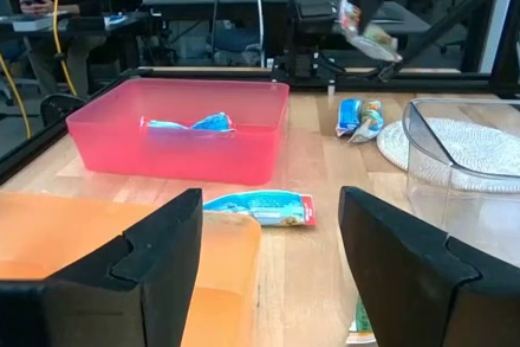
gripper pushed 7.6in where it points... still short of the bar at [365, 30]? yes
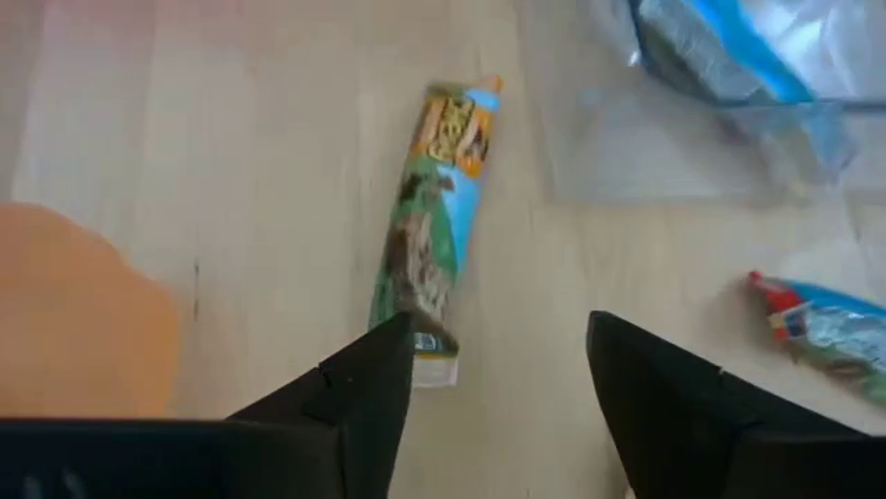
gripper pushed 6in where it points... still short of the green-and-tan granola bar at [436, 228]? no
